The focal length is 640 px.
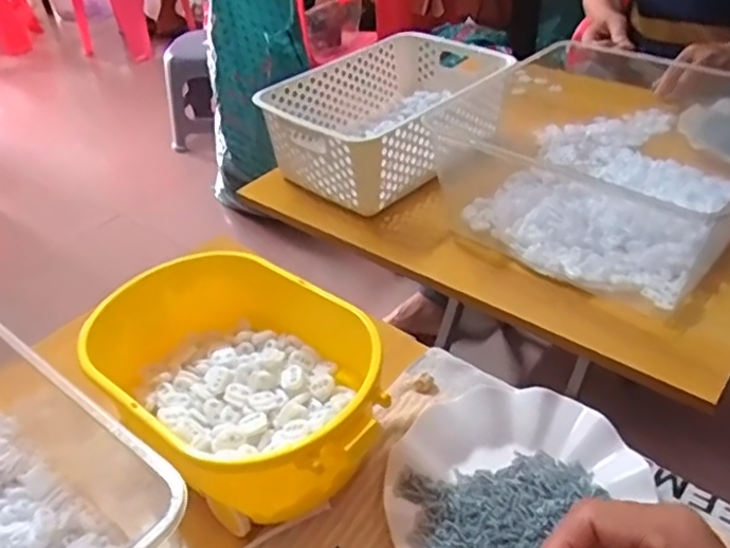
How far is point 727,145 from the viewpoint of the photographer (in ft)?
2.748

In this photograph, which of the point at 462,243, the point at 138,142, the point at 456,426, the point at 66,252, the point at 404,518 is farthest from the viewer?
the point at 138,142

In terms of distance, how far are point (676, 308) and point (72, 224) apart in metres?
1.716

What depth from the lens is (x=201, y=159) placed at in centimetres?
202.0

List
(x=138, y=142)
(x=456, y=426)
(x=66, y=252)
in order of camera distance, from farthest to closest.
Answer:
(x=138, y=142) → (x=66, y=252) → (x=456, y=426)

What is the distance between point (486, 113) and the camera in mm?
832

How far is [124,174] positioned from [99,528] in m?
1.767

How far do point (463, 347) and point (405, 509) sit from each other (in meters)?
0.766

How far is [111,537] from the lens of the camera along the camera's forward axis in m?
0.438

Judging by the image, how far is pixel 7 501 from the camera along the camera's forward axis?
0.469m

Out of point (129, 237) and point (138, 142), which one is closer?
point (129, 237)

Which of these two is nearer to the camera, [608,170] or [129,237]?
[608,170]

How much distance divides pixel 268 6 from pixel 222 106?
0.248m

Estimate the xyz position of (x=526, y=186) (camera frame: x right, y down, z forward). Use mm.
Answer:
(193, -105, 762)

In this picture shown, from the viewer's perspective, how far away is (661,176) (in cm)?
74.5

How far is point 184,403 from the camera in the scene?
1.671 ft

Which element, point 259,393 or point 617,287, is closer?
point 259,393

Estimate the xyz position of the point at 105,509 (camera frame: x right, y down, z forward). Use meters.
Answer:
(-0.188, 0.170, 0.460)

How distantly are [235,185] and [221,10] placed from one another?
415 millimetres

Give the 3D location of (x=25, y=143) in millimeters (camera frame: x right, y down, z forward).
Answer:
(-1252, -483, 2348)

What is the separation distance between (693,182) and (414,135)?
0.325 m

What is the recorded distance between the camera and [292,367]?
0.517m

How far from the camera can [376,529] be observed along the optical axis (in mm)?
453
